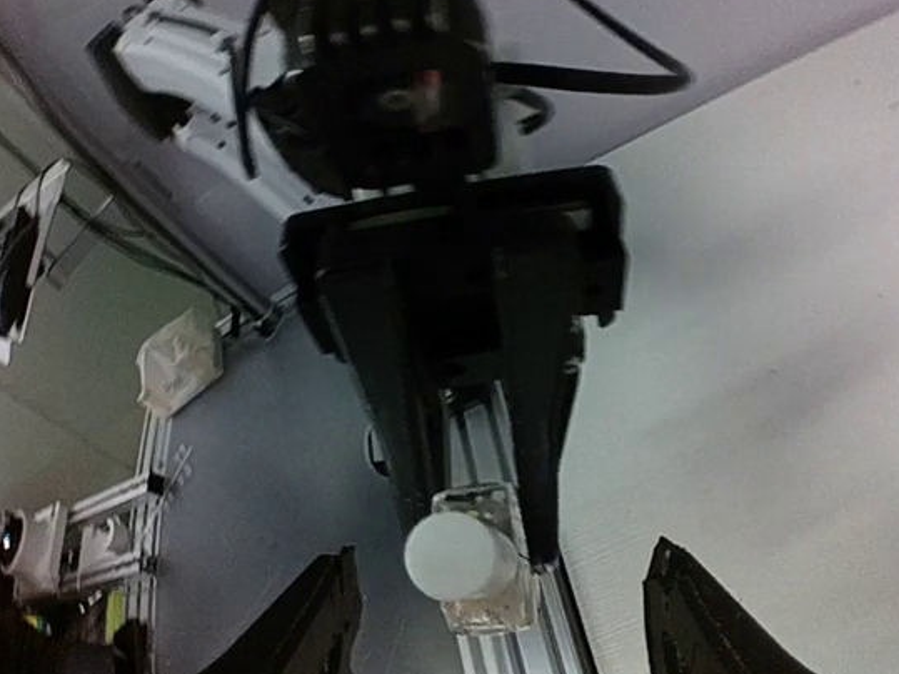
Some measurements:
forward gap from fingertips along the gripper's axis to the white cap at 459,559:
0.009 meters.
